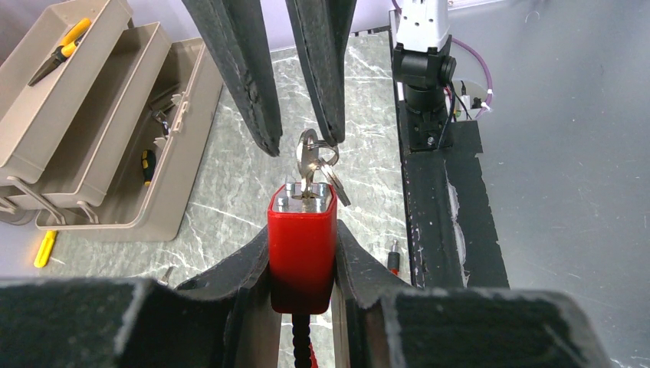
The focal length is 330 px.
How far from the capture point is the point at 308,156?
9.9 cm

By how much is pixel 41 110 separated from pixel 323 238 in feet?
1.79

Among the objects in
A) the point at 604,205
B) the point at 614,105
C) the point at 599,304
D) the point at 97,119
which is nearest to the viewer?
the point at 599,304

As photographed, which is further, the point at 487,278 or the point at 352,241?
the point at 487,278

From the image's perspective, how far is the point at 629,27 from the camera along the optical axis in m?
0.57

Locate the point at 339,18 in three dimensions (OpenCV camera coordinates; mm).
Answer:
(5, -52, 102)

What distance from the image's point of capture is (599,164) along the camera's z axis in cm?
47.1

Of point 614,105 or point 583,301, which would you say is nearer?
point 583,301

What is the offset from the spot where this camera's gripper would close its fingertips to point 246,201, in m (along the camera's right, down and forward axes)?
(-0.134, 0.010, 0.448)

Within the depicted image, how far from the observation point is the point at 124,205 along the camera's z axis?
653 millimetres

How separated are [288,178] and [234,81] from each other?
51.5 centimetres

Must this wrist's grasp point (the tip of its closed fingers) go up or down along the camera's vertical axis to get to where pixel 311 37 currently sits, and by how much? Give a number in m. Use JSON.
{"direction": "up", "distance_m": 0.053}

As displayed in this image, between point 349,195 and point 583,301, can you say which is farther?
point 349,195

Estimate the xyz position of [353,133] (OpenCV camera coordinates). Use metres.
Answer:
(0.054, -0.096, 0.608)

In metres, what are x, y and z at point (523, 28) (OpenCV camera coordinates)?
(0.381, -0.302, 0.627)

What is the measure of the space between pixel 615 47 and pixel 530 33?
0.13m

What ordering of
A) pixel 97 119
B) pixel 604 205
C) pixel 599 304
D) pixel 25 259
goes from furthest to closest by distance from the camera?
pixel 25 259
pixel 97 119
pixel 604 205
pixel 599 304

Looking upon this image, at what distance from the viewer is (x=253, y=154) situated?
0.65 metres

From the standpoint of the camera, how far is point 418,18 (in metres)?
0.43

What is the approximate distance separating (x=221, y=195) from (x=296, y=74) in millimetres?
313

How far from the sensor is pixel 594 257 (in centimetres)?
41.7

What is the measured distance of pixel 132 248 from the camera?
60.8cm

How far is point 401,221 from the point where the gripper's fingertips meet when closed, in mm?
380

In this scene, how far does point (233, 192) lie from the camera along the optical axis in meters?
0.61

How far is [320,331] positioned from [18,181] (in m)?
0.45

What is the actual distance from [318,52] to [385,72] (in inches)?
24.67

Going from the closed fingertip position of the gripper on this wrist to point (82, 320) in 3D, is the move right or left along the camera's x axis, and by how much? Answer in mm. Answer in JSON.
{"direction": "left", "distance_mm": 18}
